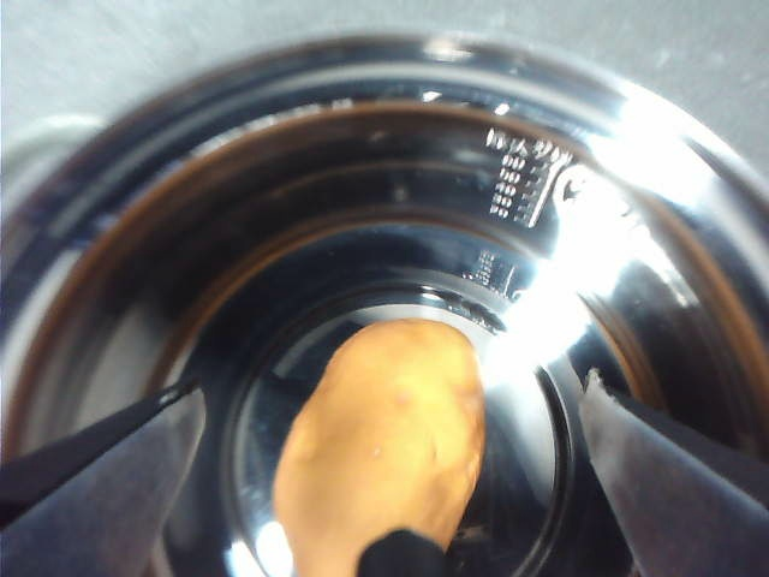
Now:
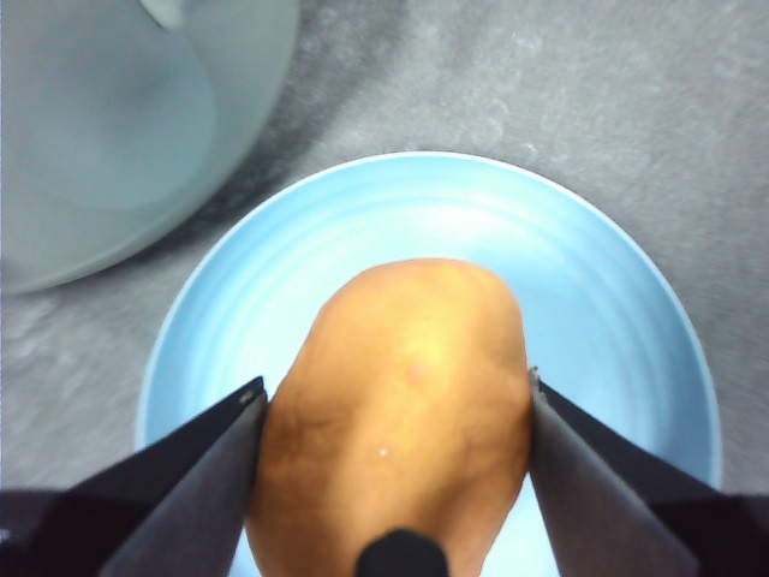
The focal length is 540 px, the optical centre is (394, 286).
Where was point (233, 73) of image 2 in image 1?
out of view
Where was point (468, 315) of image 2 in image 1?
moved
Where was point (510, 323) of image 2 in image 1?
moved
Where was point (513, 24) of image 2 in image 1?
out of view
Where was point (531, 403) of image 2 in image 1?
on the gripper
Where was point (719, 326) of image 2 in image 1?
out of view
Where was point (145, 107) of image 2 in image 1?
out of view
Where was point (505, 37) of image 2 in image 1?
out of view
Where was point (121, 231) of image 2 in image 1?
out of view
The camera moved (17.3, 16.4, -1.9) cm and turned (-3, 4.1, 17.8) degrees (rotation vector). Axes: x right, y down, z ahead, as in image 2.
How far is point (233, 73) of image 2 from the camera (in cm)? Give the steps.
Same point in image 1: out of view, so can't triangulate
Estimated depth: about 19.5 cm
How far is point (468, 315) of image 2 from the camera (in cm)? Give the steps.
Same point in image 1: it moved, so can't triangulate
Estimated depth: about 11.2 cm
